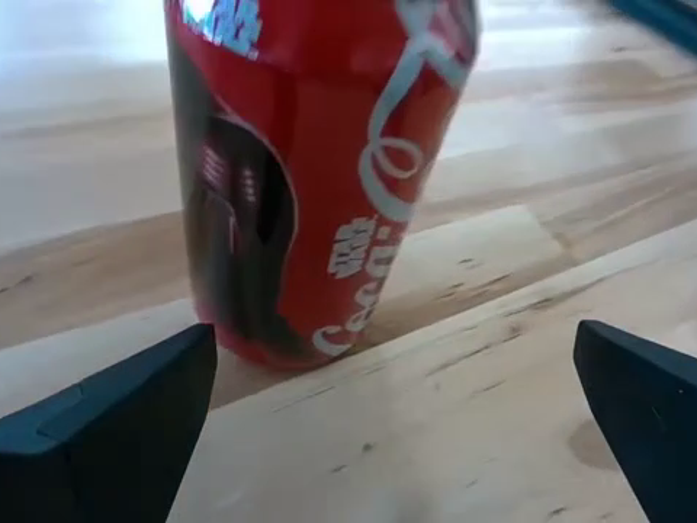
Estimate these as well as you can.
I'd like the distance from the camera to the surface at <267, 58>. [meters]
0.077 m
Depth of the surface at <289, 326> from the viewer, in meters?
0.135 m
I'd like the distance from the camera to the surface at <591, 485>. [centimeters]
15.3 cm
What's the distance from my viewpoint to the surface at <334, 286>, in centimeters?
12.4 cm
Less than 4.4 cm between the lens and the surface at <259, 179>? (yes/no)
No
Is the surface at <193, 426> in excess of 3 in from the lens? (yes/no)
Yes
